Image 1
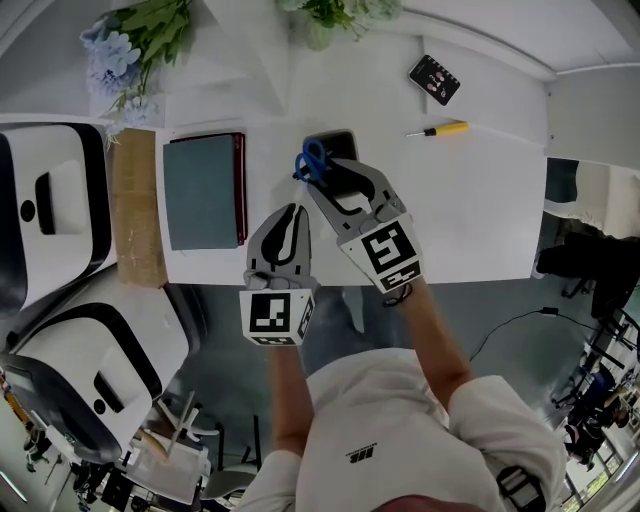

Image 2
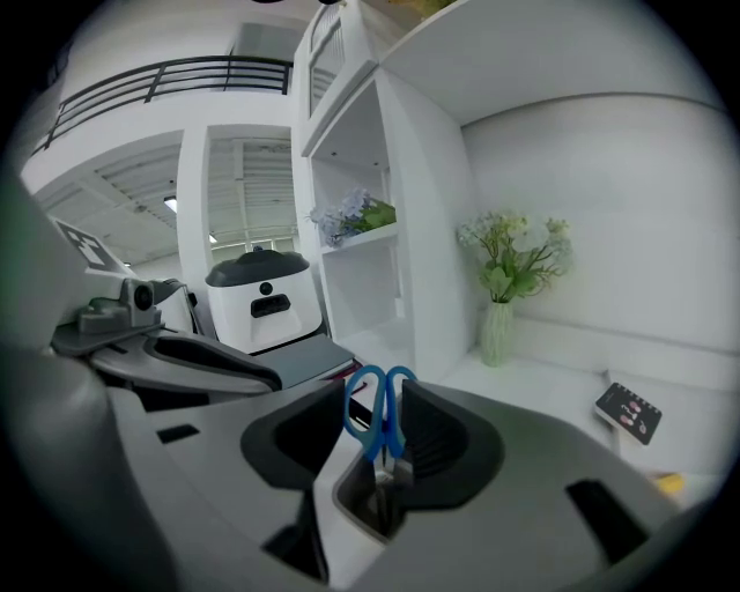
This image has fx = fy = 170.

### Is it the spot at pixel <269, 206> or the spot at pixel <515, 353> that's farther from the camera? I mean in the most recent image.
spot at pixel <269, 206>

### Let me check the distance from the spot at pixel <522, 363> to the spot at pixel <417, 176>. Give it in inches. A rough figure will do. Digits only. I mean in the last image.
15

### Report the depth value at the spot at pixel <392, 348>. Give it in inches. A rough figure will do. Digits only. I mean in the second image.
16

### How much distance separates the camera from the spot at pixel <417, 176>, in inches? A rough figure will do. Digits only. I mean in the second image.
8

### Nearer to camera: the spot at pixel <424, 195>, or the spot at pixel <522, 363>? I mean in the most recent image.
spot at pixel <424, 195>

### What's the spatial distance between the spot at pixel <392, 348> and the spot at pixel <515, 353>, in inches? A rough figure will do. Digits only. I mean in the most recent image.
11

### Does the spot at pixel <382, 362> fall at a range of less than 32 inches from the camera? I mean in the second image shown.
Yes.

